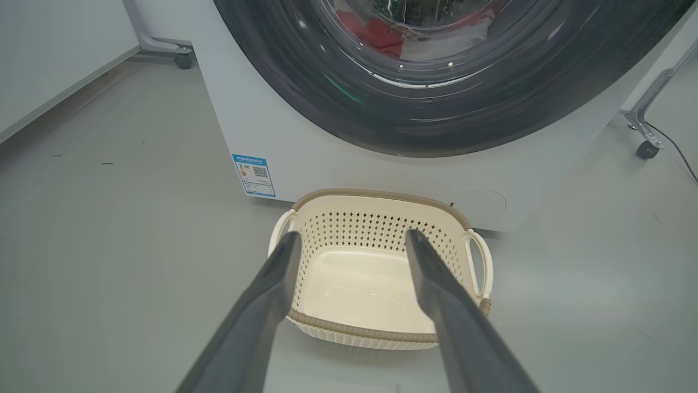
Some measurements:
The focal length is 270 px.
Is the clothes seen at (376, 32) nearer the camera than the washing machine seen at (328, 164), or is it the reverse?

the clothes

How far is the door seen at (436, 123) from me, looking through this camera (centimeters)? Round it.

34 cm

Give an estimate of the distance between the clothes seen at (376, 32) and pixel (228, 61). Measure in centimeters. Round it.

20 cm

what depth is pixel (571, 58) at
Measure in centimeters. Round it.

26 cm

20 cm: is pixel (440, 53) farther than that from the camera? Reply YES or NO.

YES

Need to know the nearer one: pixel (438, 193) or pixel (296, 91).

pixel (296, 91)

Could you tell me how far apart the washing machine seen at (328, 164) and pixel (438, 193) really are (centimeters)? Round it.

20 cm

distance the door seen at (436, 123) and pixel (440, 53)
Measure in centimeters. Round it.

9 cm

